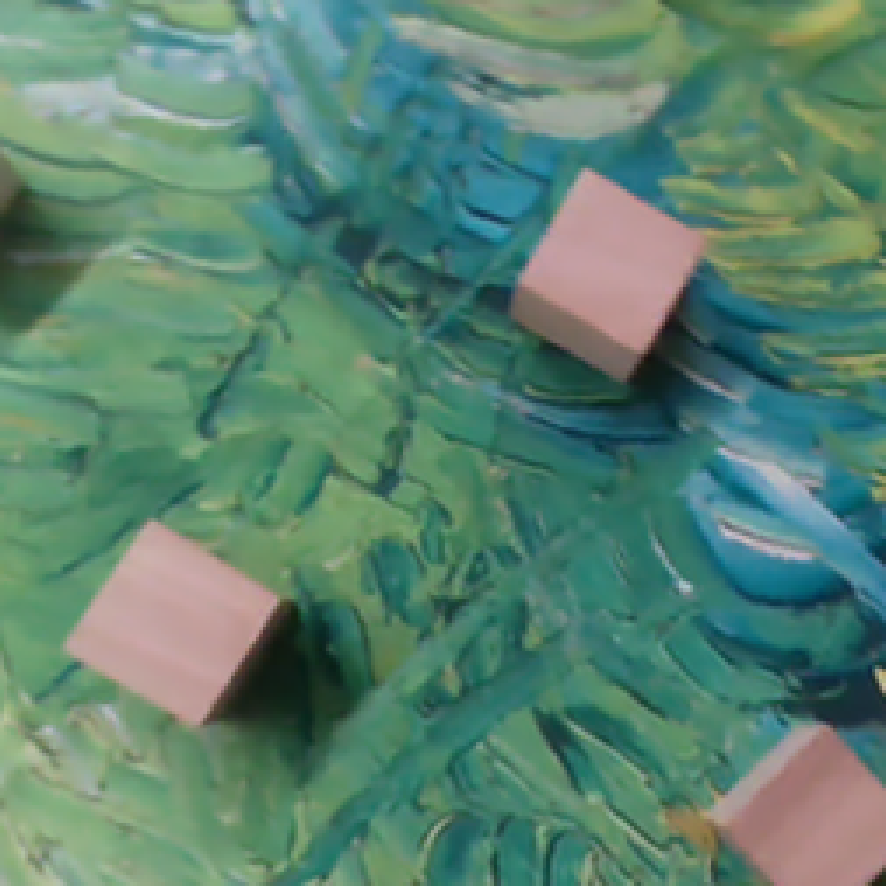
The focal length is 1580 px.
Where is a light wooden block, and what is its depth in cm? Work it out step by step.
Pixel: (180, 625)
Edges: (106, 584), (247, 670)
Apparent size = sqrt((247 - 106)^2 + (670 - 584)^2) = 165 px
True size ≈ 3.1 cm
Distance from the camera = focal length * true size / apparent size = 1580 * 3.1 / 165 = 29.7 cm
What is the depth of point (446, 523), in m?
0.343
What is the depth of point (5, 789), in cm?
32.6
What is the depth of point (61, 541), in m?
0.332
